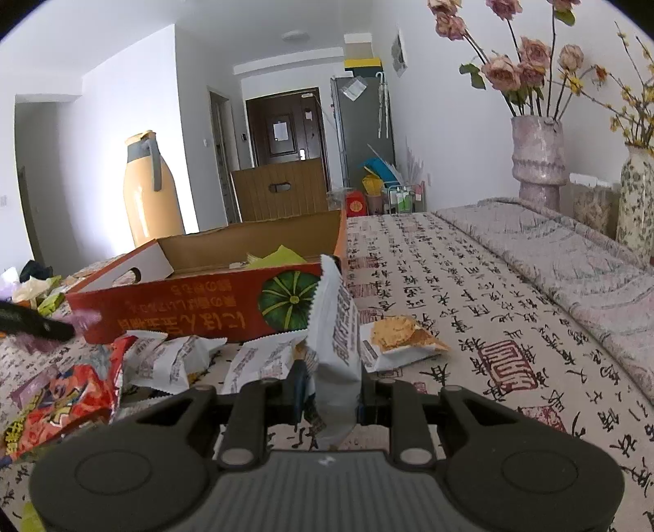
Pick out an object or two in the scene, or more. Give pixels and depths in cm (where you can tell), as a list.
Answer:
- red snack bag [61, 401]
- cracker packet [401, 340]: 21.7 cm
- white snack packet [335, 327]: 10.2 cm

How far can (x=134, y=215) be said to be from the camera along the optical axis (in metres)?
0.588

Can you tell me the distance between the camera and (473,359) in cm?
20.3

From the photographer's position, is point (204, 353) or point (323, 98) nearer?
point (204, 353)

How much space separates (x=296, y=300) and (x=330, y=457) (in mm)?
185

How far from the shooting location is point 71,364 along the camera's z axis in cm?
24.7

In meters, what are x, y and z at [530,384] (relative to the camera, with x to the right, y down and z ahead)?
(0.135, 0.059, 0.164)

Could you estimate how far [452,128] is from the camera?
1.235 m

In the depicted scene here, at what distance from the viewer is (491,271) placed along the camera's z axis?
33.5 centimetres

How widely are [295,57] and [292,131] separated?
1.243 meters

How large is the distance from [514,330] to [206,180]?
10.861 feet

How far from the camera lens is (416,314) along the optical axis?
27.3cm

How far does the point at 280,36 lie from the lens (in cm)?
276.7

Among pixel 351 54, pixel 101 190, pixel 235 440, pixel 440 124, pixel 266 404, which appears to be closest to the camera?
pixel 235 440

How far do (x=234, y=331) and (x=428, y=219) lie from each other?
1.718ft

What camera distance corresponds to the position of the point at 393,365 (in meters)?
0.204

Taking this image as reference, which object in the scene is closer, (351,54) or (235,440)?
(235,440)

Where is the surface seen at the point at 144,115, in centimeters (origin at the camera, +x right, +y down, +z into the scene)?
(-179.3, -176.0, 218.0)
